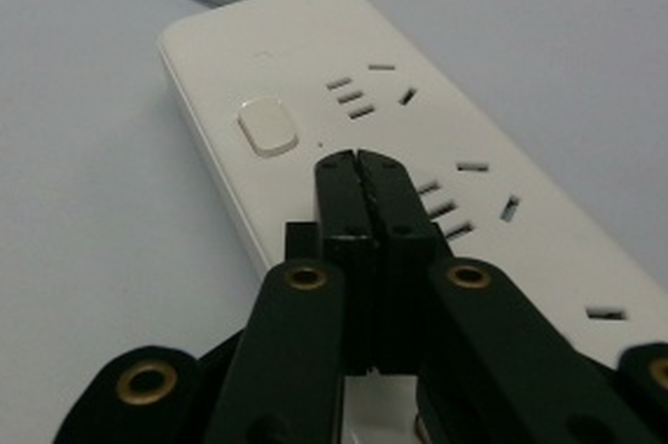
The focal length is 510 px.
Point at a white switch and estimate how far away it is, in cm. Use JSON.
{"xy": [265, 120], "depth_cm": 13.2}
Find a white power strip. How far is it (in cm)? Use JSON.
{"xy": [304, 82], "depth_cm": 14.2}
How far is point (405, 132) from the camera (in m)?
0.130
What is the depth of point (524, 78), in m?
0.185
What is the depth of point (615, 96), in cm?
17.9
